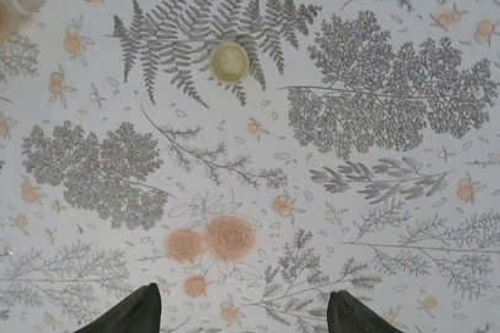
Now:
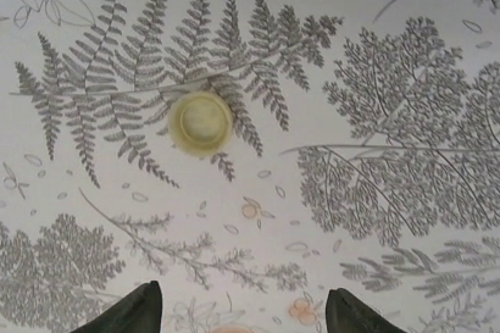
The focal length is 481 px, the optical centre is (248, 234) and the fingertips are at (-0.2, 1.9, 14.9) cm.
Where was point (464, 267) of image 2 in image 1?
[390, 178]
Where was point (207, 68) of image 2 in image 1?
[237, 30]
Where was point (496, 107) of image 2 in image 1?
[411, 70]
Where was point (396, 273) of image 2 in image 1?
[347, 180]
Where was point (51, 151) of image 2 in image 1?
[126, 77]
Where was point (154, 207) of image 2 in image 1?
[189, 121]
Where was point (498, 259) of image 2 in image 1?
[412, 173]
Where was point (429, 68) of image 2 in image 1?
[371, 42]
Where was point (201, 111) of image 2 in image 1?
[230, 56]
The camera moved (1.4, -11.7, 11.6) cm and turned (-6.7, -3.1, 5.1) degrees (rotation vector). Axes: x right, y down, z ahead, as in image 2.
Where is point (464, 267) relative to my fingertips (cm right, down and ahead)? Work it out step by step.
Match in image 1: (390, 178)
Lens distortion: small
Corrected for the turn = (390, 178) rotated by (6.7, 3.1, -5.1) degrees = (414, 104)
Shift in y = 104 - 267 = -163 px
Pixels from centre = 104 - 234 = -130 px
Depth = (focal length × move down - pixels from centre × move ahead) / shift = (481 × (-11.7) - (-130) × 11.6) / (-163) = (-5627.7 - (-1508)) / (-163) = -4119.7 / (-163) = 25.3 cm
Right of the camera = (x - centre x) × depth / focal length = (464 - 248) × 25.3 / 481 = 11.4 cm
Down from the camera = (y - centre y) × depth / focal length = (267 - 234) × 25.3 / 481 = 1.7 cm
Offset = (right, down, depth) - fingertips = (11.4, 1.7, 25.3) - (-0.2, 1.9, 14.9) = (11.6, -0.2, 10.4) cm
Between the fingers? no
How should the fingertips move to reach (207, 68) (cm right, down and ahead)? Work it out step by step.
Match in image 1: (237, 30)
Lens distortion: small
Corrected for the turn = (237, 30) rotated by (6.7, 3.1, -5.1) degrees = (241, -39)
Shift in y = -39 - 68 = -107 px
Pixels from centre = -39 - 234 = -273 px
Depth = (focal length × move down - pixels from centre × move ahead) / shift = (481 × (-11.7) - (-273) × 11.6) / (-107) = (-5627.7 - (-3166.8)) / (-107) = -2460.9 / (-107) = 23.0 cm
Right of the camera = (x - centre x) × depth / focal length = (207 - 248) × 23.0 / 481 = -2.0 cm
Down from the camera = (y - centre y) × depth / focal length = (68 - 234) × 23.0 / 481 = -7.9 cm
Offset = (right, down, depth) - fingertips = (-2.0, -7.9, 23.0) - (-0.2, 1.9, 14.9) = (-1.8, -9.8, 8.1) cm
Between the fingers? no
